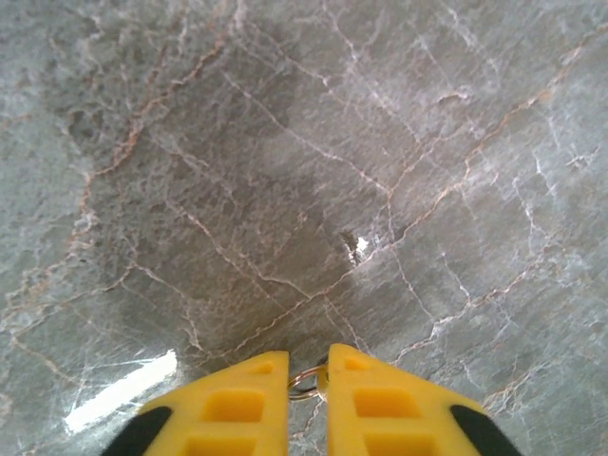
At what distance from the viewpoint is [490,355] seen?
0.109 metres

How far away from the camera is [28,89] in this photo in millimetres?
62

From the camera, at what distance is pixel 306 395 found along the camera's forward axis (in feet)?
0.322

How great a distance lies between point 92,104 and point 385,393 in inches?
2.98

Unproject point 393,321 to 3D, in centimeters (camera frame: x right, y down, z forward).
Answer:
(2.2, 2.5, 9.7)

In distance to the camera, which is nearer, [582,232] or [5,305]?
[5,305]

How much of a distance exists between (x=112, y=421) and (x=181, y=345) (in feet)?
0.086

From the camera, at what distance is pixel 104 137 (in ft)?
0.219

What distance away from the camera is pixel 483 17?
2.95 inches

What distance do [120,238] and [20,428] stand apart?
52 mm

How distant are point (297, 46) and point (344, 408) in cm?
6.6

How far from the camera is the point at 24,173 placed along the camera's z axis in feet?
0.216

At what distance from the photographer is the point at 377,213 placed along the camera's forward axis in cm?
8.5

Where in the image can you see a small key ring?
[304,382]

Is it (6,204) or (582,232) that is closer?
(6,204)

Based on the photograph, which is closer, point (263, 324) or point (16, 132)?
point (16, 132)

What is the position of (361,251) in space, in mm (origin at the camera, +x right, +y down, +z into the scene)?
(13, 6, 87)

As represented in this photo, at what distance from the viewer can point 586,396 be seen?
12.7 cm
